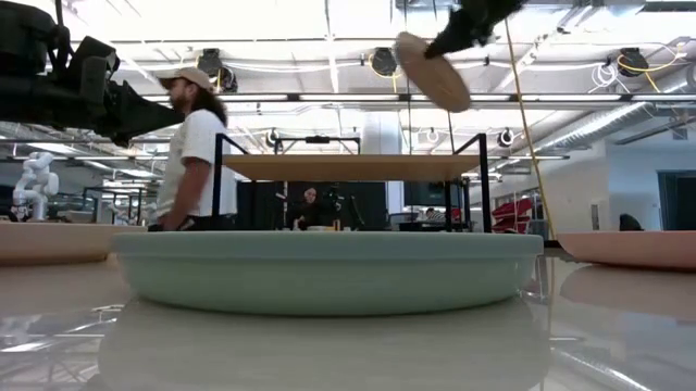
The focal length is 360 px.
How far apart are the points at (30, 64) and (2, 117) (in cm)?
7.0
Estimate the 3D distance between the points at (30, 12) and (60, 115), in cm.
12.2
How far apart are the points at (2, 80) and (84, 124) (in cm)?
8.2
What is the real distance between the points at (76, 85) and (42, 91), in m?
0.08
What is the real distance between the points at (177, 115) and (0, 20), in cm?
19.8
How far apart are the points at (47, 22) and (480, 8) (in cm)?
52.2
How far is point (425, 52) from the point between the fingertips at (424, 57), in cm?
0.8
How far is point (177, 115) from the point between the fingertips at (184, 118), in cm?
1.1
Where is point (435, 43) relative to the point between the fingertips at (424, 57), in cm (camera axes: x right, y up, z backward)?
1.2, 1.2, 1.9
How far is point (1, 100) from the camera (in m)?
0.39
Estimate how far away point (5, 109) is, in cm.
39.3
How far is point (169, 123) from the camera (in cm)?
46.5
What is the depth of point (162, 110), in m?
0.46
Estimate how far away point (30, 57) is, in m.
0.41
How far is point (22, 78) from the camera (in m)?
0.40
